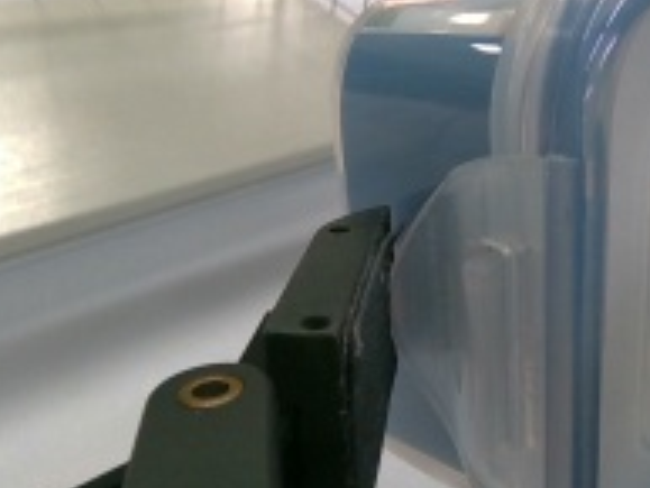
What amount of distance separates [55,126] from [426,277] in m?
0.227

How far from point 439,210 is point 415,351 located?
2.7cm

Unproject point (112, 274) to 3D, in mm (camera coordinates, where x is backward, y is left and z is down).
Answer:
(-260, 68, 10)

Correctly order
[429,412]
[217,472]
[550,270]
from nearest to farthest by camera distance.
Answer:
[217,472]
[550,270]
[429,412]

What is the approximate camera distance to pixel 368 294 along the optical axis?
3.48 inches

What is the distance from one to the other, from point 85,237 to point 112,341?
0.158 feet

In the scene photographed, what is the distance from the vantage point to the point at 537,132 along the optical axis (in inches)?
3.43

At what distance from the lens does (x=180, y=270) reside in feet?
0.871

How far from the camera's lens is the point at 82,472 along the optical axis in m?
0.204

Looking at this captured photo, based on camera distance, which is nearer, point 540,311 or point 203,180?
point 540,311

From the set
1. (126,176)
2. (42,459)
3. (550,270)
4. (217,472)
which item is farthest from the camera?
(126,176)

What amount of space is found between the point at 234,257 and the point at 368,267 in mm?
186

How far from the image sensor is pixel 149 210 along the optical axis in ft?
0.923

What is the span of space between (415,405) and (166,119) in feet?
0.717

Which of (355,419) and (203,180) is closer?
(355,419)

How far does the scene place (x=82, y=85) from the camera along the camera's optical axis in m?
0.325

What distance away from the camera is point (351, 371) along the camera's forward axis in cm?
7.8

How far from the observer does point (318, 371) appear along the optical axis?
7.7 centimetres

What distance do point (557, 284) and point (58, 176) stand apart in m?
0.225

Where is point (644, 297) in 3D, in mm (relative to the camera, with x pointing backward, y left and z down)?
(-102, -47, 8)

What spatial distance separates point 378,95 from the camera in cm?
11.5

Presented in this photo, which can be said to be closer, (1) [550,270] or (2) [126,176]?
(1) [550,270]

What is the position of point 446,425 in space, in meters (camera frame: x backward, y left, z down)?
(-0.119, -0.020, 0.030)
